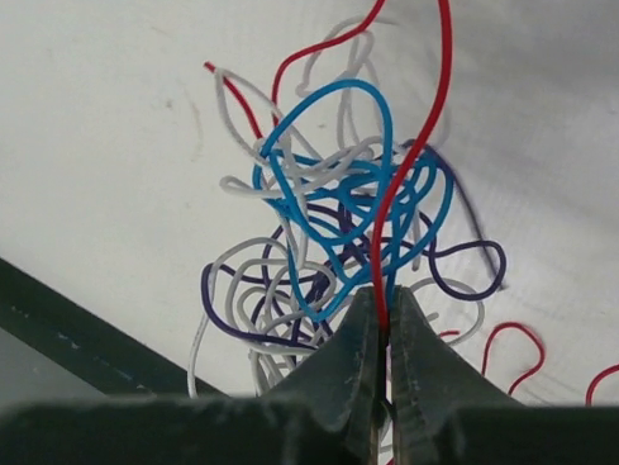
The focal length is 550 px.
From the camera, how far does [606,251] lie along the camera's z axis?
19.2 centimetres

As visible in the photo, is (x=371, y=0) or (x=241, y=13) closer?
(x=371, y=0)

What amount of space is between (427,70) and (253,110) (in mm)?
87

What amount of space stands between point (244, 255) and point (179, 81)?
9.8 centimetres

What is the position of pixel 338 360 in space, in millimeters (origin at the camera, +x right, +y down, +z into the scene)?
(5, 22, 94)

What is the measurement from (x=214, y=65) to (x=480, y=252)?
0.463 ft

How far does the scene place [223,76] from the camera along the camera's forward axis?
9.71 inches

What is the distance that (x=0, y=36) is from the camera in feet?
1.04

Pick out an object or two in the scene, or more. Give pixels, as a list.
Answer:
- tangled cables (341, 208)
- red wire (442, 81)

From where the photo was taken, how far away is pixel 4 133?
37.3cm

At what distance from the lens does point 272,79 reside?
0.768 ft

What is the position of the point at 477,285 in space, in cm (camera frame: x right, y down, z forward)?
(7.5, 2.4, 23.5)

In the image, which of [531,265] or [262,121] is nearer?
[531,265]

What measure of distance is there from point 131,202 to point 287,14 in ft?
0.57

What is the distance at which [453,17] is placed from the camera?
17.7cm

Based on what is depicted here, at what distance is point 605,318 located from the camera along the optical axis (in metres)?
0.21

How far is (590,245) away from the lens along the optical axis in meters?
0.20

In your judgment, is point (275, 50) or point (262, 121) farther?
point (262, 121)
